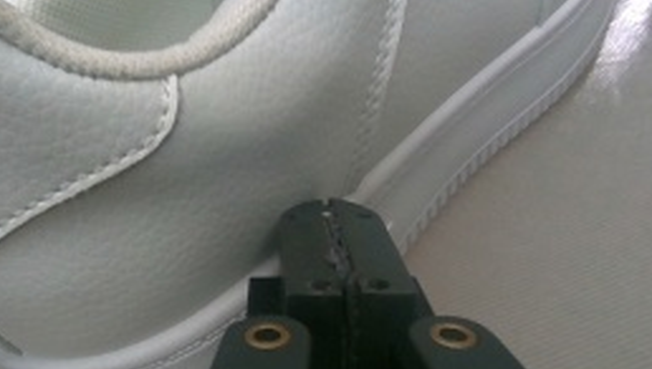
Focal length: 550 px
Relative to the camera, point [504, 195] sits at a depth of 0.156m.
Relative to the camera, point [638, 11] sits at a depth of 0.210m.
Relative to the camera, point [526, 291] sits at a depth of 0.136m.
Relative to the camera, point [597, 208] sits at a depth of 0.150m.
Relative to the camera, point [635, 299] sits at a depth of 0.130m.
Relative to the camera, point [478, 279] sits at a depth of 0.138m.
